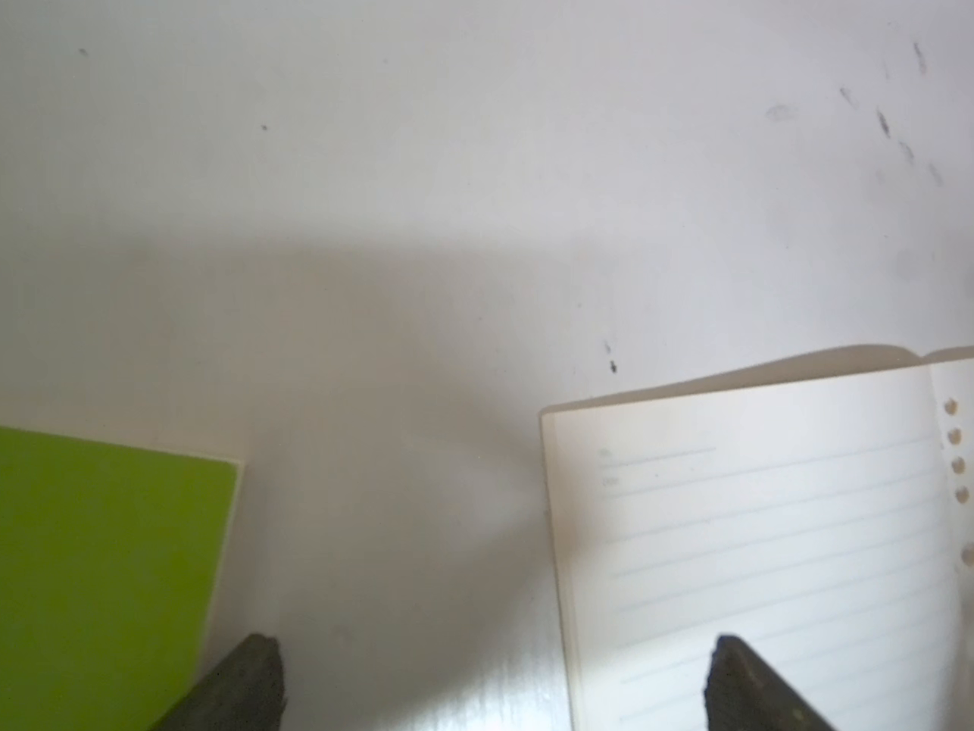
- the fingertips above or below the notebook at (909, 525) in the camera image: below
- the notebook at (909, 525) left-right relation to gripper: right
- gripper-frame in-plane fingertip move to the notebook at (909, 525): right: 13.4 centimetres, then down: 2.7 centimetres
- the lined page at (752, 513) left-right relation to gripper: right
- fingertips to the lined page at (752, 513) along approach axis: 4.8 centimetres
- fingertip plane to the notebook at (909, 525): 6.4 centimetres
